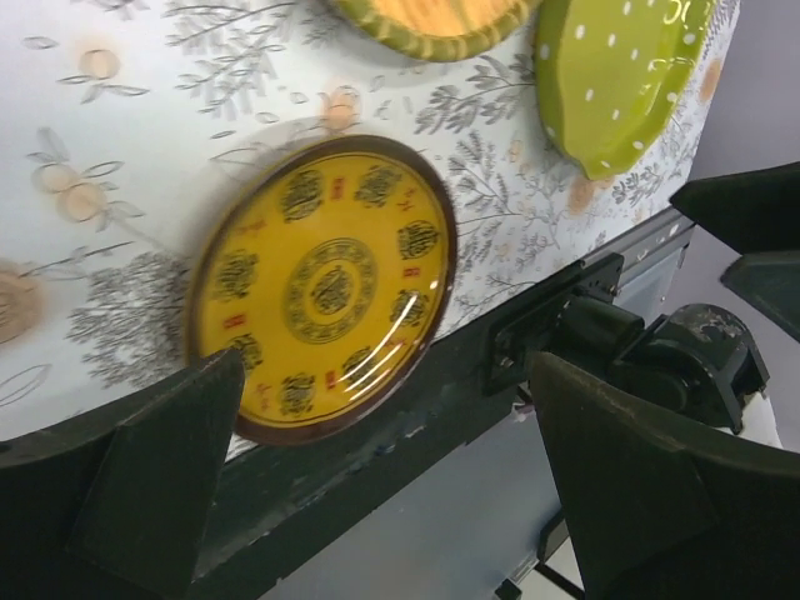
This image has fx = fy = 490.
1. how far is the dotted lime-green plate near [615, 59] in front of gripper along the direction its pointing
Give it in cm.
~24 cm.
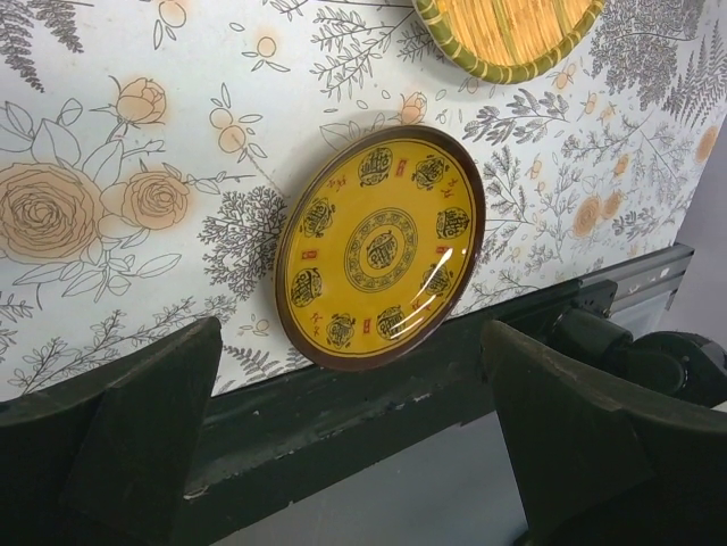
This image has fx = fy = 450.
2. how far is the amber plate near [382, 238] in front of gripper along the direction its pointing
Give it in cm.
~11 cm.
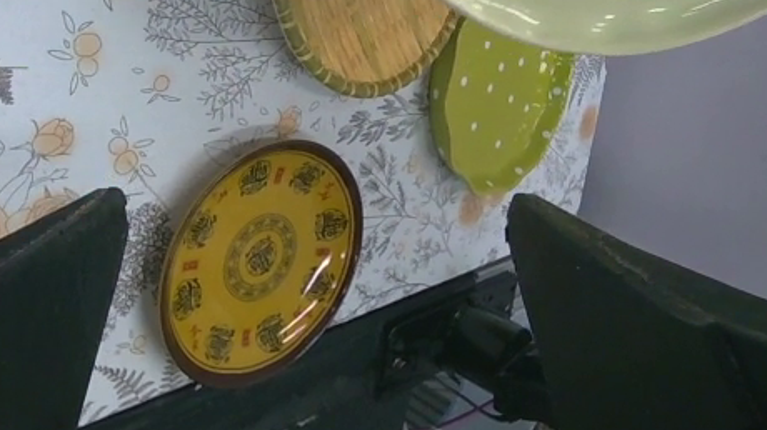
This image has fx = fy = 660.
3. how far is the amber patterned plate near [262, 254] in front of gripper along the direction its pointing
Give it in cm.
~11 cm.
